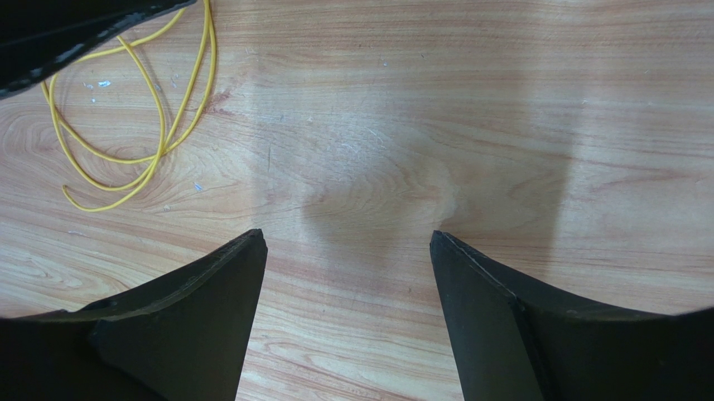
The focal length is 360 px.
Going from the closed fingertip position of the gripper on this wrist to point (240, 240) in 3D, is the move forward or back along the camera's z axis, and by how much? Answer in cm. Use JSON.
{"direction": "back", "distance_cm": 1.9}

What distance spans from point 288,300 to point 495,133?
12.6cm

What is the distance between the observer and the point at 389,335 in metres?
0.170

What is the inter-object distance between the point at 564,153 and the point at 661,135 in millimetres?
29

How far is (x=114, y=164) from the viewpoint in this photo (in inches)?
8.12

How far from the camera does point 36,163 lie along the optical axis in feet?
0.753

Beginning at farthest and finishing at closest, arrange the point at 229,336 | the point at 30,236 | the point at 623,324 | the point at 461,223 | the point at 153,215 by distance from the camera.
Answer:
the point at 30,236
the point at 153,215
the point at 461,223
the point at 229,336
the point at 623,324

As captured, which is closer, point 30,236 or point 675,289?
point 675,289

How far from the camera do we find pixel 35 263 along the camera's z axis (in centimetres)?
25.3

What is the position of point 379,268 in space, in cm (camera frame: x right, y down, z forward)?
(1.2, 3.2, 16.4)

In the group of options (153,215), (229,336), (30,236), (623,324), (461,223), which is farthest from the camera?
(30,236)

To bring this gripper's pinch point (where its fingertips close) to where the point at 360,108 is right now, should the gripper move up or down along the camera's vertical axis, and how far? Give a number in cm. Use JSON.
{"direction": "up", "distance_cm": 5.5}

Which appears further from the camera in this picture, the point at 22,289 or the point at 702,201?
the point at 22,289

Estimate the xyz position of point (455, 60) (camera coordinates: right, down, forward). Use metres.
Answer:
(0.039, -0.052, 0.135)

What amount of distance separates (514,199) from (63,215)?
0.267 m

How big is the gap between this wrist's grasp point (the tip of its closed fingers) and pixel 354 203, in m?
0.019

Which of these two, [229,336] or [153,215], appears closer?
[229,336]

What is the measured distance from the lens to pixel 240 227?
185 millimetres

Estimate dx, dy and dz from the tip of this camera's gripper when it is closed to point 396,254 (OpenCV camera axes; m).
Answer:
(0.020, 0.008, 0.010)

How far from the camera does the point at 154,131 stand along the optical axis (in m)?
0.191

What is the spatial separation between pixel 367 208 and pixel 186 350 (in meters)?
0.095

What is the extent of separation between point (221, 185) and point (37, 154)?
14.3 centimetres

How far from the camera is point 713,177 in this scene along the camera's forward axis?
0.116 meters

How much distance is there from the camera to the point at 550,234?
0.137m

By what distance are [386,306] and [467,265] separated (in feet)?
0.221

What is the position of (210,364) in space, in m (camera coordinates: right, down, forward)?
(-0.037, 0.043, 0.094)

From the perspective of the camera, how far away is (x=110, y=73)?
0.193 m
